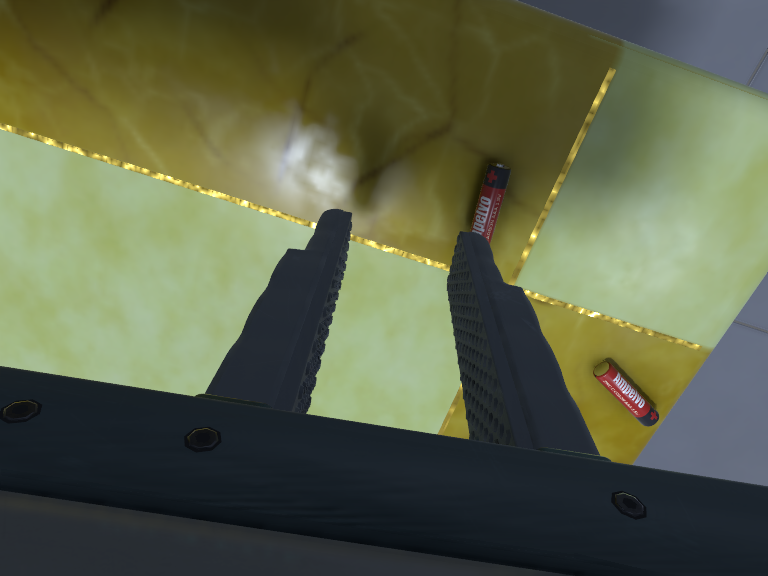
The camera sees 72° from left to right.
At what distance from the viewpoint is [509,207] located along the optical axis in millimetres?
243

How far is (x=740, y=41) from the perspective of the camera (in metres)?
0.61

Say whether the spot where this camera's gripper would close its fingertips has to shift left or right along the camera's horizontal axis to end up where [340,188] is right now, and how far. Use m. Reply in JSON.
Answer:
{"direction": "left", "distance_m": 0.026}

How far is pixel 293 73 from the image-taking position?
22.3 cm

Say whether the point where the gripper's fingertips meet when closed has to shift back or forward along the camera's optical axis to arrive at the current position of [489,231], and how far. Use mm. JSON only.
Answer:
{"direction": "forward", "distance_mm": 30}

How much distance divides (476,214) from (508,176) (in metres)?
0.02

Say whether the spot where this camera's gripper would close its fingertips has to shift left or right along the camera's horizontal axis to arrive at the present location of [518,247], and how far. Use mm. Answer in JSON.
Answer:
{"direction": "right", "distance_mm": 57}

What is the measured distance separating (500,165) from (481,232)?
3.0 centimetres

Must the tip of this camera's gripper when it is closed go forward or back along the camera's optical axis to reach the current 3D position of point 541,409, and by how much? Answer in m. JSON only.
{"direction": "back", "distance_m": 0.101}

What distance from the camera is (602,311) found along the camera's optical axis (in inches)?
10.36

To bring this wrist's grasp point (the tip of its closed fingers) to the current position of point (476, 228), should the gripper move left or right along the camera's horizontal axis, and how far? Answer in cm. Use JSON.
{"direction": "right", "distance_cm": 3.5}

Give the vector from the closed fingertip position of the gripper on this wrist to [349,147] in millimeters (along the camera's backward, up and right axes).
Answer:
(-27, 47, -22)

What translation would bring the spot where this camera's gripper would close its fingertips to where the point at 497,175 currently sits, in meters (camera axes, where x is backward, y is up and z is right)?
(-0.019, 0.033, 0.042)

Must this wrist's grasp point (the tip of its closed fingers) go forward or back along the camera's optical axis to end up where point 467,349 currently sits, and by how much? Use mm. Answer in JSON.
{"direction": "back", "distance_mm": 58}

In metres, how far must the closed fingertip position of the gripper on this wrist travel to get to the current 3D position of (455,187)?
0.05

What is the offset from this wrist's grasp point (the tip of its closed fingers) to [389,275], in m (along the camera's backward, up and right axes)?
(-0.053, -0.009, -0.004)

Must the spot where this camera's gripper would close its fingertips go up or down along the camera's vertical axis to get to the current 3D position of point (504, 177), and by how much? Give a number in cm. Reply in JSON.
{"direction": "up", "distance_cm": 3.2}

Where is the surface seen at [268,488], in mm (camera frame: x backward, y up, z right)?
(-66, -25, -14)

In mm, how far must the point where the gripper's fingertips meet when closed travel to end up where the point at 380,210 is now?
45
